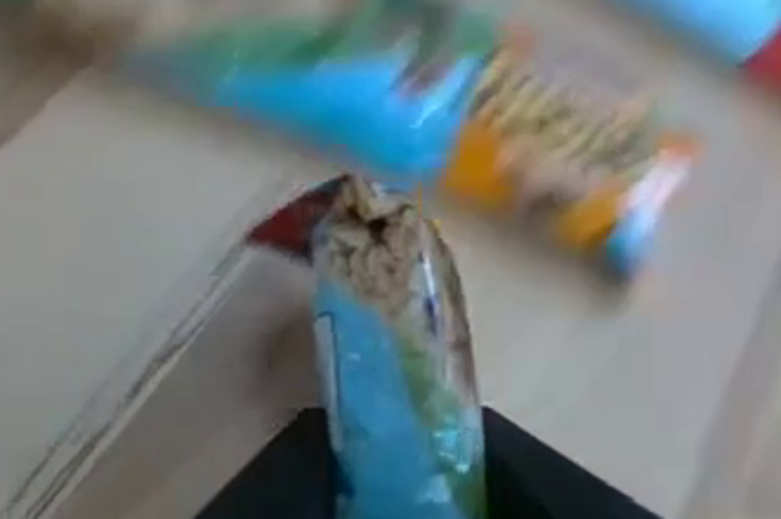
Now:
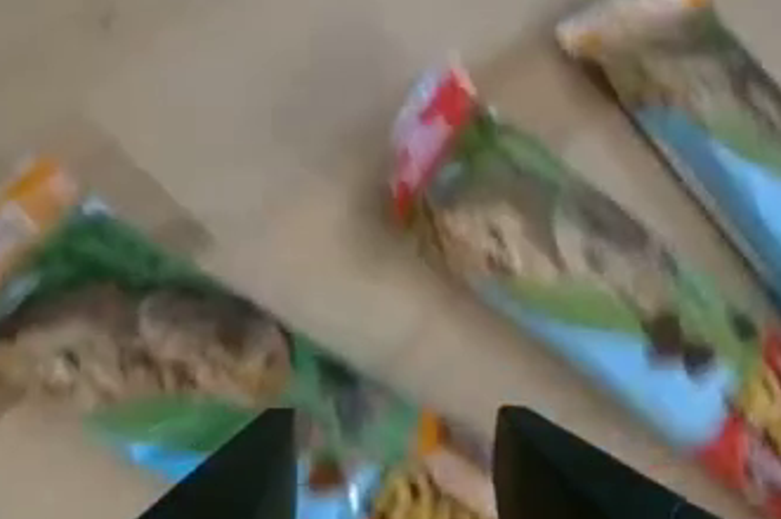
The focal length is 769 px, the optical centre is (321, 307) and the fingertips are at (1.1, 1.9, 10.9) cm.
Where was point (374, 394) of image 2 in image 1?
[452, 4]
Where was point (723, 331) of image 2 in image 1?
out of view
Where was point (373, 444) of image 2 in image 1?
[461, 46]
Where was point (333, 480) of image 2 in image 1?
[429, 78]
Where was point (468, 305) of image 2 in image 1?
out of view
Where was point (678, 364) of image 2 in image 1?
out of view
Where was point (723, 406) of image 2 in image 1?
out of view
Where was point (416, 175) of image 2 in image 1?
out of view
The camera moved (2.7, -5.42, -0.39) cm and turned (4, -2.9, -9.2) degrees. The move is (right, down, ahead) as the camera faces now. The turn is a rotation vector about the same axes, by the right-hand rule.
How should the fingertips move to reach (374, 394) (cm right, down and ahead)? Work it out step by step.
Same point in image 1: (452, 4)
Lens distortion: small
Corrected for the turn = (452, 4) rotated by (-4, 2.9, 9.2) degrees = (531, 89)
Shift in y = 89 - 394 = -305 px
Pixels from centre = 89 - 307 = -218 px
Depth = (focal length * move down - pixels from centre * move ahead) / shift = (769 * (-5.42) - (-218) * (-0.39)) / (-305) = (-4167.98 - 85.02) / (-305) = -4253 / (-305) = 13.9 cm
Right of the camera = (x - centre x) * depth / focal length = (374 - 321) * 13.9 / 769 = 1.0 cm
Down from the camera = (y - centre y) * depth / focal length = (394 - 307) * 13.9 / 769 = 1.6 cm
Offset = (right, down, depth) - fingertips = (1.0, 1.6, 13.9) - (1.1, 1.9, 10.9) = (-0.1, -0.3, 3.0) cm
If I closed now, would that point be between the fingertips? no
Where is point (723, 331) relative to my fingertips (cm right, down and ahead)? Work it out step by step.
Same point in image 1: out of view, so can't triangulate
Depth by eye: about 15.6 cm
Right of the camera = (x - centre x) * depth / focal length = (723 - 321) * 15.6 / 769 = 8.2 cm
Down from the camera = (y - centre y) * depth / focal length = (331 - 307) * 15.6 / 769 = 0.5 cm
Offset = (right, down, depth) - fingertips = (8.2, 0.5, 15.6) - (1.1, 1.9, 10.9) = (7.1, -1.4, 4.7) cm
If I closed now, would that point be between the fingertips? no
